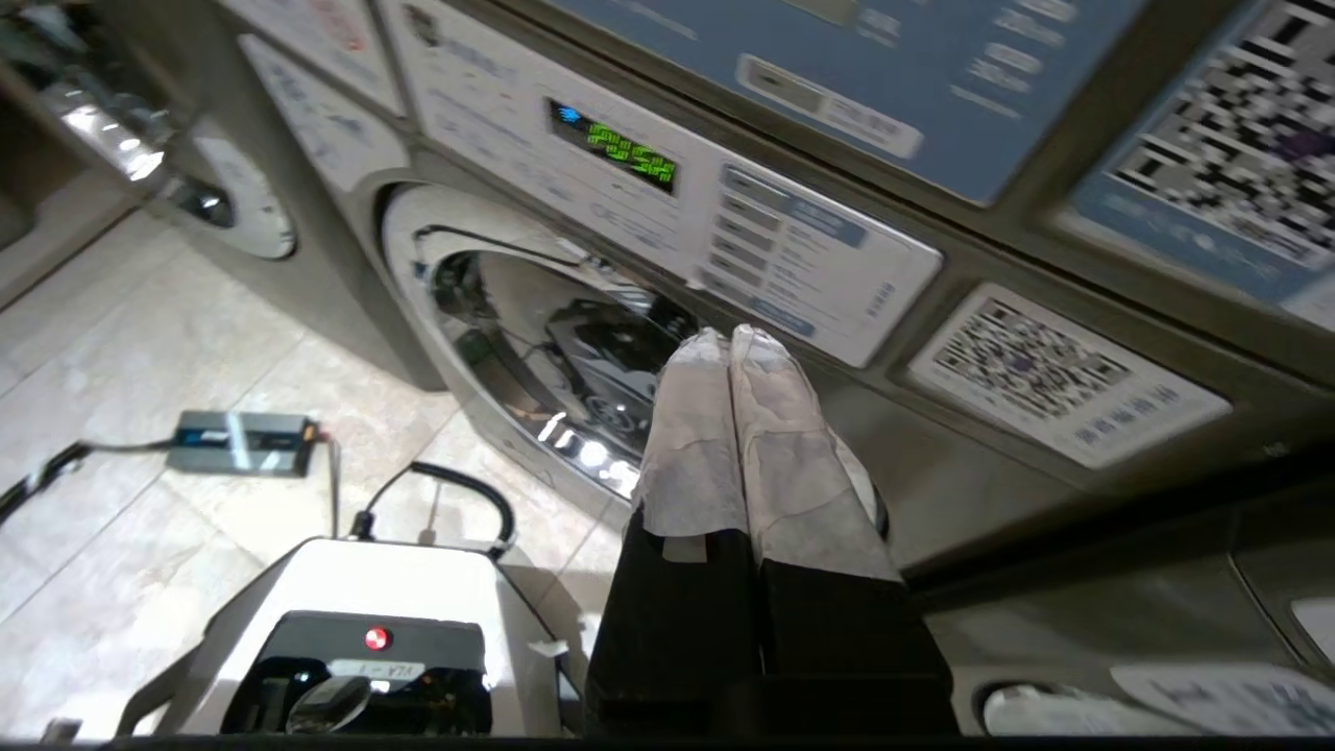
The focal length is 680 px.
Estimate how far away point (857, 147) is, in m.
0.234
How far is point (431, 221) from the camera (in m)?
0.535
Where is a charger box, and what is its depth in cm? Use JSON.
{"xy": [224, 441], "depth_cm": 113.3}
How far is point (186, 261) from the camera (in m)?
1.322
